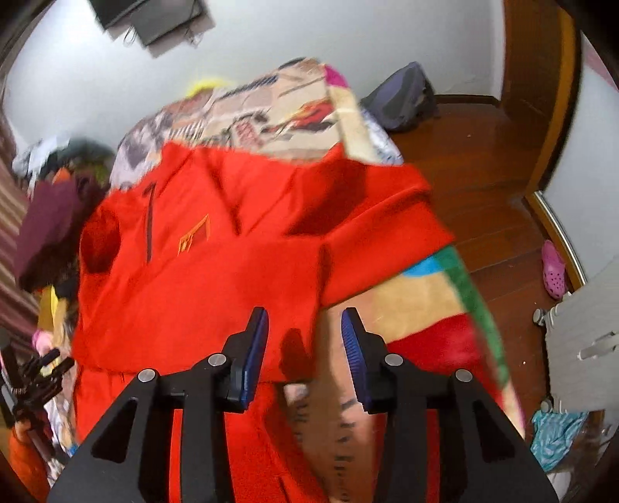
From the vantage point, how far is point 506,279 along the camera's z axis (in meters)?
0.619

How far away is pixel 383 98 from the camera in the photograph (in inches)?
40.71

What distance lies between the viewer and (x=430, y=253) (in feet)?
0.639

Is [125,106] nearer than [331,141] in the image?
No

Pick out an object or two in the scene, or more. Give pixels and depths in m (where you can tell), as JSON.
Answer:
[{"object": "wooden floor", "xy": [484, 163], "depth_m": 0.891}, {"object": "pink shoe", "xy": [553, 271]}, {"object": "grey bag", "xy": [402, 97], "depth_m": 0.976}, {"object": "patterned blanket", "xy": [406, 302], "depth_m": 0.165}]

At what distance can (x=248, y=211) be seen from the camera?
0.722ft

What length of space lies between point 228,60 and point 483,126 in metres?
1.606

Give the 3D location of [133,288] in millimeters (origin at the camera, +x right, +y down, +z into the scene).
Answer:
(-228, 43, 262)

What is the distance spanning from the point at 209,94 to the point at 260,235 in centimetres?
70.5

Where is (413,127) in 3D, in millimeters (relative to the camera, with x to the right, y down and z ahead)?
(643, -742, 1123)

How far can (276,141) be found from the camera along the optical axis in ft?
1.181

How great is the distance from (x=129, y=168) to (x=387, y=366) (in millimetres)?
759

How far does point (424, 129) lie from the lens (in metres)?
1.106

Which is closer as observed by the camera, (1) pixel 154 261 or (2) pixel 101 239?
(1) pixel 154 261

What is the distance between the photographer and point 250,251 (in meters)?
0.186

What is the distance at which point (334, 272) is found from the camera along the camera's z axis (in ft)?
0.601

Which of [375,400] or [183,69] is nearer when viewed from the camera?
[375,400]

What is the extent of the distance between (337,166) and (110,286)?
0.395m
